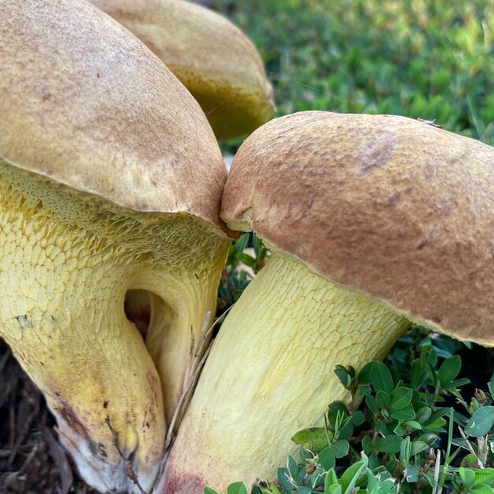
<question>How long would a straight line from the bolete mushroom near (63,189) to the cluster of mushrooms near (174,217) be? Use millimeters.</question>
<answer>about 28 mm</answer>
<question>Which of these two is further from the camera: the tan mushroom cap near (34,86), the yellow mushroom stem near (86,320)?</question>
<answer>the yellow mushroom stem</answer>
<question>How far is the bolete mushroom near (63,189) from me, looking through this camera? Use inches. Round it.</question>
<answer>about 8 in</answer>
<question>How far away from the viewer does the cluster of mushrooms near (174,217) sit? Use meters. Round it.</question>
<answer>about 0.21 m</answer>
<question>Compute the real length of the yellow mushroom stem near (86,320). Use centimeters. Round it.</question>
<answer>about 9 cm</answer>
